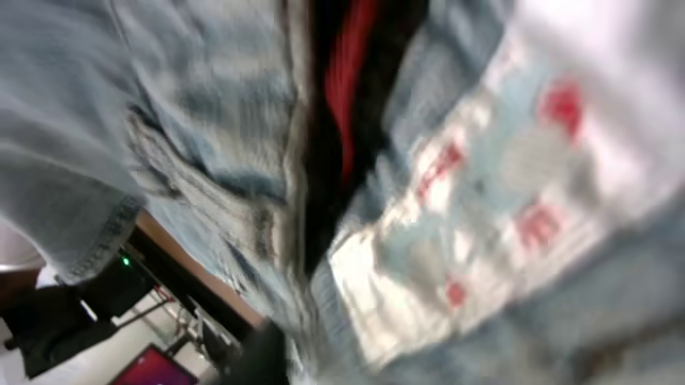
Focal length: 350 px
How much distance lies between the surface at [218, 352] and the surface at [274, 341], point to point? Somewhere around 362 millimetres.
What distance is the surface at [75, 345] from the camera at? Around 357 millimetres.
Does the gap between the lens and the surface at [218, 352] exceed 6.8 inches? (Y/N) Y.
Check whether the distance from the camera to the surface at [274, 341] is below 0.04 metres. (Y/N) N.
